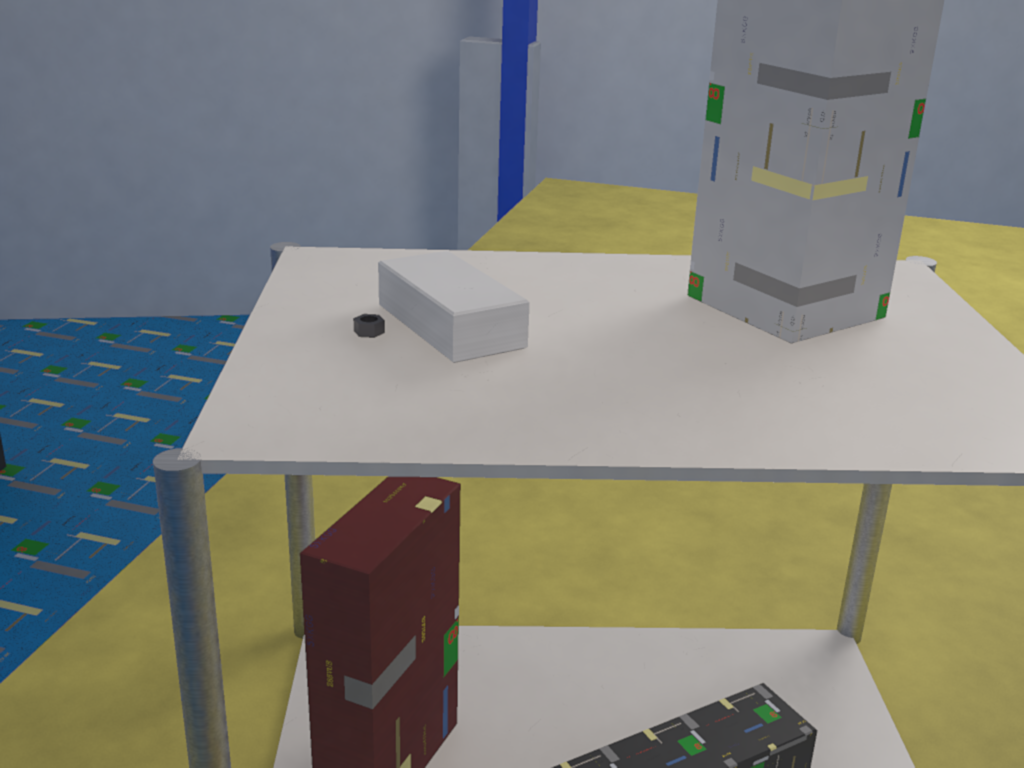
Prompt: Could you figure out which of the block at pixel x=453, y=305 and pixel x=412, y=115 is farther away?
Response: pixel x=412, y=115

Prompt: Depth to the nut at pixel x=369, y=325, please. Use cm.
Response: ~51.6 cm

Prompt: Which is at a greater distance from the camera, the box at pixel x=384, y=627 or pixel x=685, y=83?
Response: pixel x=685, y=83

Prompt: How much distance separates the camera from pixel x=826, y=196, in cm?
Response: ~50.2 cm

